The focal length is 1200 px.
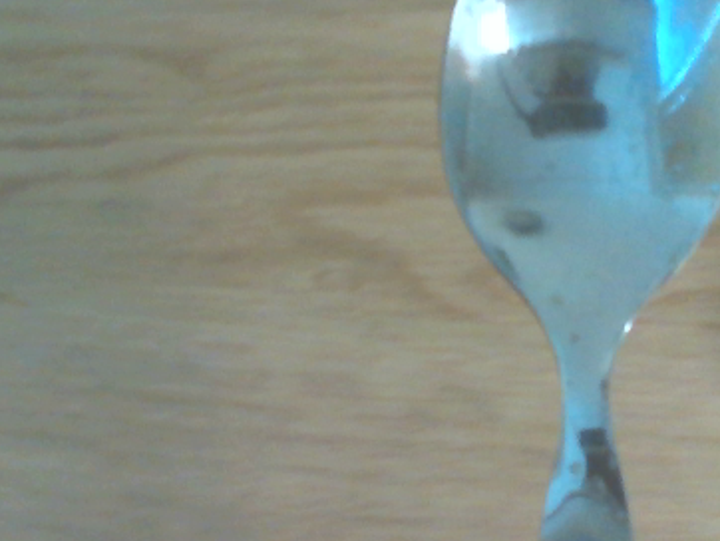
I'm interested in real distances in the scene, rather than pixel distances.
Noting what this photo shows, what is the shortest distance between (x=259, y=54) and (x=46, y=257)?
0.062 meters

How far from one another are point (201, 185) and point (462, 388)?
0.225 feet

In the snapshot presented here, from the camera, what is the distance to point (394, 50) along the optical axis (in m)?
0.251

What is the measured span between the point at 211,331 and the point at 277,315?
0.56 inches

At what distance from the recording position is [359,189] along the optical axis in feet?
0.832

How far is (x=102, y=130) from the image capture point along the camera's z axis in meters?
0.249

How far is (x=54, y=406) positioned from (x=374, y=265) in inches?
2.88

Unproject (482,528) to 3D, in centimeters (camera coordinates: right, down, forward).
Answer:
(2.5, 5.2, 24.6)

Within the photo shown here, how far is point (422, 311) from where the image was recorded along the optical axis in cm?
24.8

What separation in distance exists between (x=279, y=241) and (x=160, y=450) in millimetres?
50

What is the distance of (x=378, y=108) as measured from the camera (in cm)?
25.0

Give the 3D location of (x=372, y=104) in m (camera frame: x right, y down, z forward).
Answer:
(0.003, -0.034, 0.250)

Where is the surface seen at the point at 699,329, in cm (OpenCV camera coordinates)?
(6.6, 1.1, 23.8)

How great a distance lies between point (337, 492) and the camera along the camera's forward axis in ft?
0.802

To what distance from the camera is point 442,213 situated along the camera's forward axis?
250mm

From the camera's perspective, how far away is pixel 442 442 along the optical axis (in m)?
0.246

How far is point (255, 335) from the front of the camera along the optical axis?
252 millimetres

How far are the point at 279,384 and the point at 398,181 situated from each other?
0.049 m
